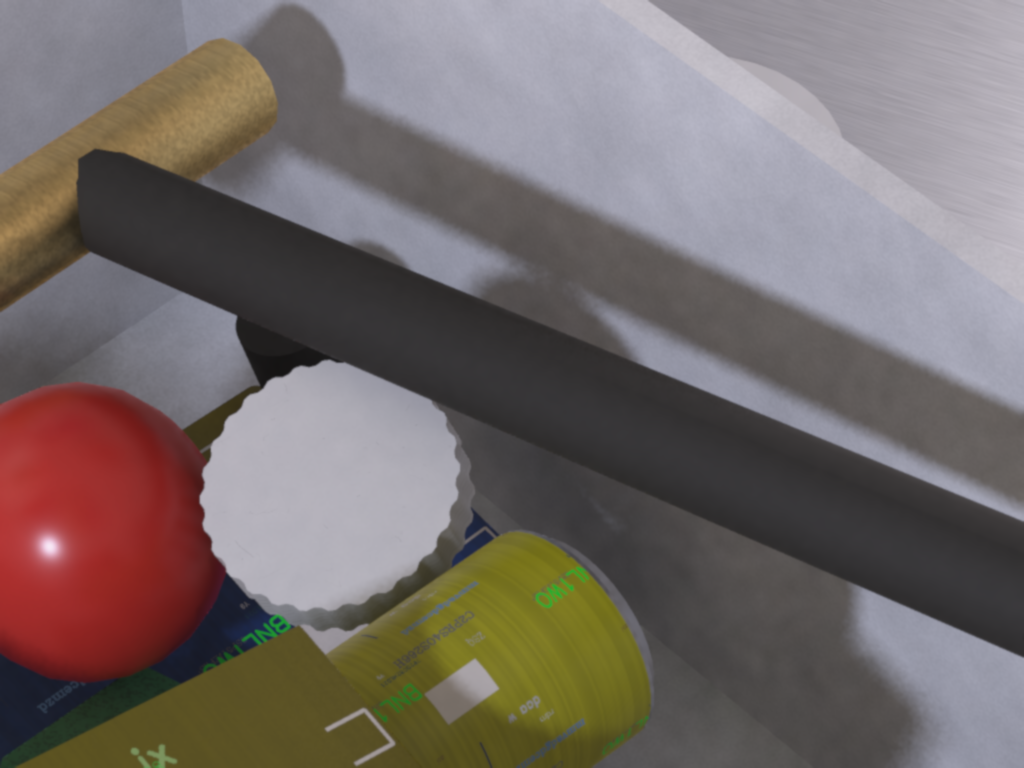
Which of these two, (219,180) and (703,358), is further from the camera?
(219,180)

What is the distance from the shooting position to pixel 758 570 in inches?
36.60

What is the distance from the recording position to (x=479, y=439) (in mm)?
1010

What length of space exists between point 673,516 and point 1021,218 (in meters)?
0.20

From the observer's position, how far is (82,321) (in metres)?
1.05

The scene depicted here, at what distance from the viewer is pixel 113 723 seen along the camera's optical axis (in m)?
0.72

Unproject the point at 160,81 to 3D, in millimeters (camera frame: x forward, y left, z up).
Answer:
(899, 85, 73)

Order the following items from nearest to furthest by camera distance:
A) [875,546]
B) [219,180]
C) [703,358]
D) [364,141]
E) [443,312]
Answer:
[875,546], [443,312], [703,358], [364,141], [219,180]

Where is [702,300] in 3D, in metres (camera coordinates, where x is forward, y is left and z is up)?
(0.878, -0.045, 0.020)

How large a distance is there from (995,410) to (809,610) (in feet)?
0.42

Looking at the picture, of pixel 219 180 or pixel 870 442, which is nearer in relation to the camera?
pixel 870 442

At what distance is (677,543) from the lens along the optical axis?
0.95 m

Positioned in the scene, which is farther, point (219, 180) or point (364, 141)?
point (219, 180)

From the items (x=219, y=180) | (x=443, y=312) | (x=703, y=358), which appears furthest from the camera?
(x=219, y=180)

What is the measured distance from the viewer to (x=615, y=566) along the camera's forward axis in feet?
3.25

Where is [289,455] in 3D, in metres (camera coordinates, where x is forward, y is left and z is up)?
(0.835, 0.050, -0.016)

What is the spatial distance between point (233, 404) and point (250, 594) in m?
0.22

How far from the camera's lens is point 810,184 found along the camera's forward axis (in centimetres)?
81.5

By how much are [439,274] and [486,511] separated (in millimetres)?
81

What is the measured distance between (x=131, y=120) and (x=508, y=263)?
0.361ft

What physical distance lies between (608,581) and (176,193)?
5.65 inches

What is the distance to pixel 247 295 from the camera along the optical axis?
0.84m

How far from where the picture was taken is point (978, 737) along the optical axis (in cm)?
89.1
